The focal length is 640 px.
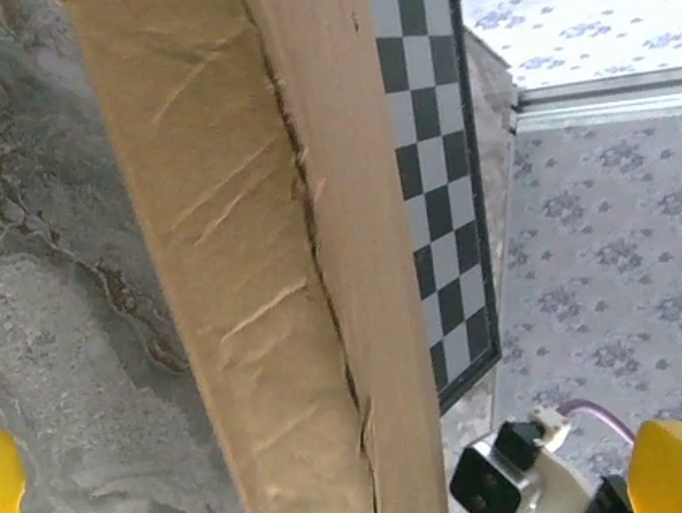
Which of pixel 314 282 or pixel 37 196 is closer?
pixel 314 282

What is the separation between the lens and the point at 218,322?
166mm

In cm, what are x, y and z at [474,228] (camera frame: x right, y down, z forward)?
(11.6, -2.5, 56.1)

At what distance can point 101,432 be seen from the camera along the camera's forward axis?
1.060ft

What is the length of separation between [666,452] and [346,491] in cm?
11.1

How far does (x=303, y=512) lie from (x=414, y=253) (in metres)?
0.314

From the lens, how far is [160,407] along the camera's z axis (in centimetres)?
35.2

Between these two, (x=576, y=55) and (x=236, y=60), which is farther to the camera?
(x=576, y=55)

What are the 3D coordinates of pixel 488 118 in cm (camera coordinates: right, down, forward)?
(15.8, -14.7, 67.9)

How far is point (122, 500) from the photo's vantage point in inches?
13.16

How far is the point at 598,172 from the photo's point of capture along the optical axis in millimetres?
762

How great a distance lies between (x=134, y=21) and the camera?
0.453 feet

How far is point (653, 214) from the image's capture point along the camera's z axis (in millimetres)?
720

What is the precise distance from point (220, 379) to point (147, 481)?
0.209m

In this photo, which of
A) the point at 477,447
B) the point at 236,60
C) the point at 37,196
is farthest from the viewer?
the point at 477,447

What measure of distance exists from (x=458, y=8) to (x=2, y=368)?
443 millimetres

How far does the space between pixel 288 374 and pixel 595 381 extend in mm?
647

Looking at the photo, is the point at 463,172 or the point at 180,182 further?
the point at 463,172

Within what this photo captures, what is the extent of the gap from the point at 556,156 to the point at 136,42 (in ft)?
2.404

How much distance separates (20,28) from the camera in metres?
0.282

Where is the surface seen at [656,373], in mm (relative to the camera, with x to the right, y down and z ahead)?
(337, 124, 697)

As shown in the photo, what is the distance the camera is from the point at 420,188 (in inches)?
19.32

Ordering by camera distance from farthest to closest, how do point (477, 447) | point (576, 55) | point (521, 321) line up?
point (521, 321), point (576, 55), point (477, 447)
